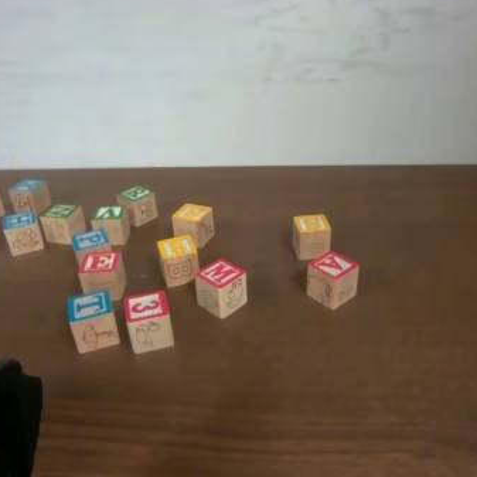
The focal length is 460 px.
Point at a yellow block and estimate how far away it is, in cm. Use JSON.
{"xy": [174, 248], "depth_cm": 39.9}
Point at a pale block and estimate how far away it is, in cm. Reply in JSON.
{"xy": [221, 279], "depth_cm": 35.9}
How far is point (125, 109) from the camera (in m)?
0.596
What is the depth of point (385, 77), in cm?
56.7
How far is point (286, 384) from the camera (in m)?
0.306
